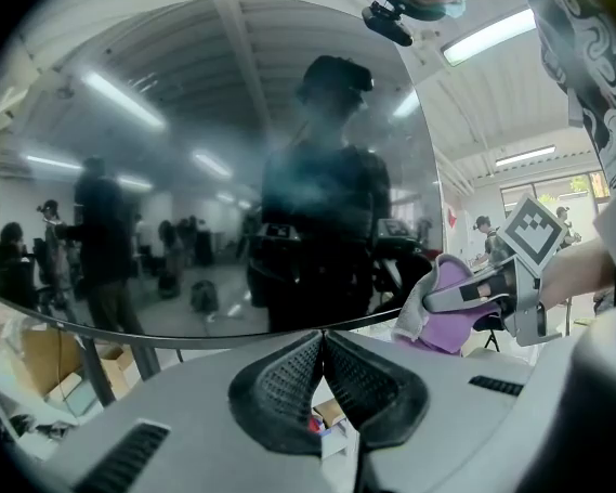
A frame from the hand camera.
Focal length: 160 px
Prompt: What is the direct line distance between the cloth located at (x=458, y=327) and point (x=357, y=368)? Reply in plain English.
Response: Close to 0.174 metres.

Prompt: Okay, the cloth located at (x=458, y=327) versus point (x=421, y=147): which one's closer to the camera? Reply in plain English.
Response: The nearer one is the cloth located at (x=458, y=327).

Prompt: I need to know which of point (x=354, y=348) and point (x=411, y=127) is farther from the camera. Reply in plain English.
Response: I think point (x=411, y=127).

